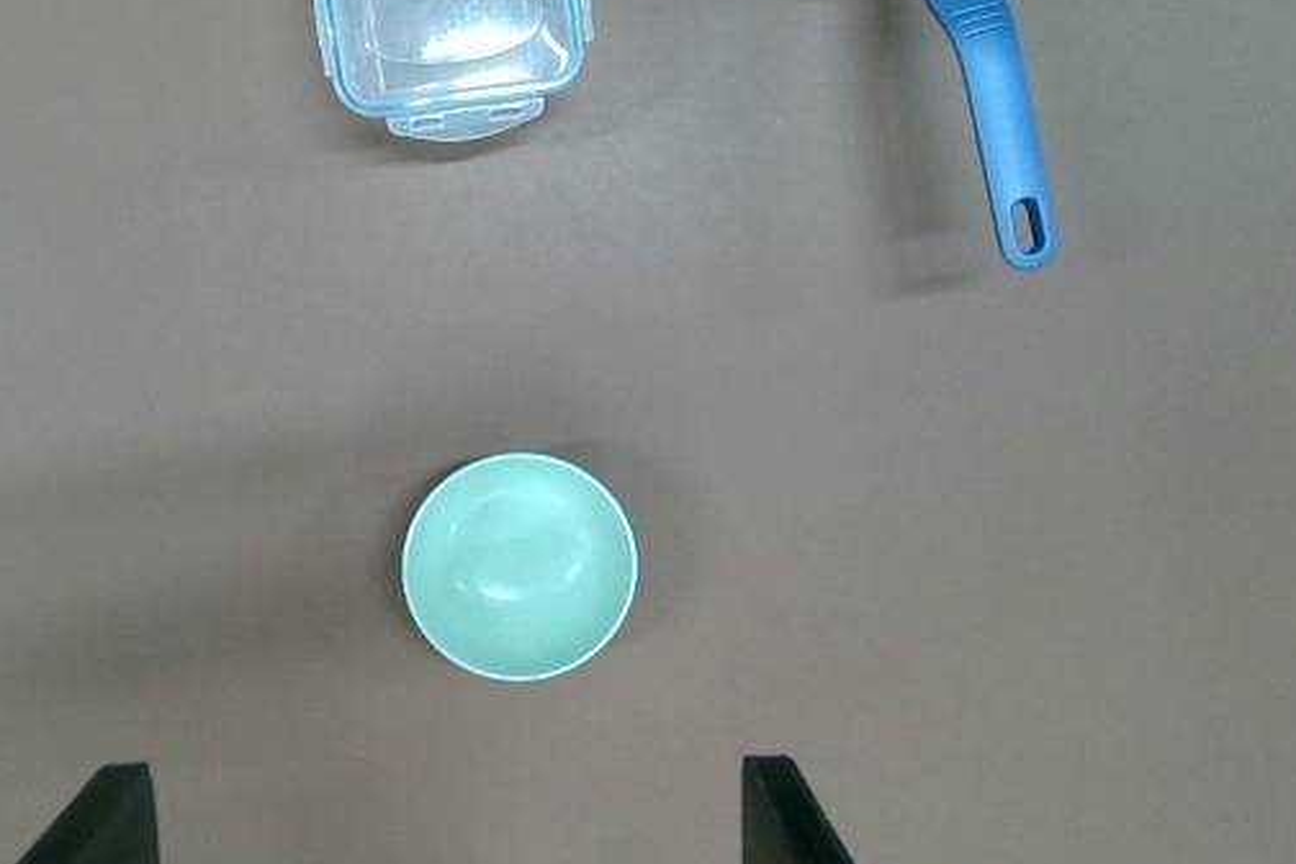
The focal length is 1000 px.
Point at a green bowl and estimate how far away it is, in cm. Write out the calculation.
Pixel: (518, 564)
Edges: (416, 515), (623, 619)
Size in the image = √((623 - 416)² + (619 - 515)²) = 232 px
True size ≈ 13.5 cm
Distance from the camera = focal length × true size / size in the image = 1000 × 13.5 / 232 = 58.2 cm
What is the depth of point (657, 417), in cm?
60.8
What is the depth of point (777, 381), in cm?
60.6
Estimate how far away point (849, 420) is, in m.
0.61
